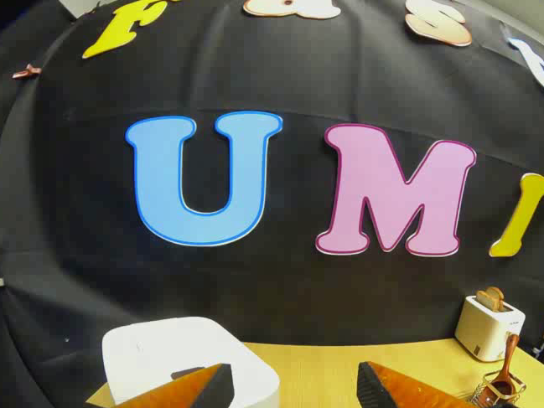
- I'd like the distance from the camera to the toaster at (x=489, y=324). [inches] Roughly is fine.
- 18 inches
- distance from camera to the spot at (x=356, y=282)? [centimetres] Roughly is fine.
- 57 centimetres
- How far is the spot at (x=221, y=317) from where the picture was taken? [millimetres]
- 609 millimetres
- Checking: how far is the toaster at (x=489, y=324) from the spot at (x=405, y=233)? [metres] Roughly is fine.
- 0.38 metres
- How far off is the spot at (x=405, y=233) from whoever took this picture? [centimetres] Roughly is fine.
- 53 centimetres
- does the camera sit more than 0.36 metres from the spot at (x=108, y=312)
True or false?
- true
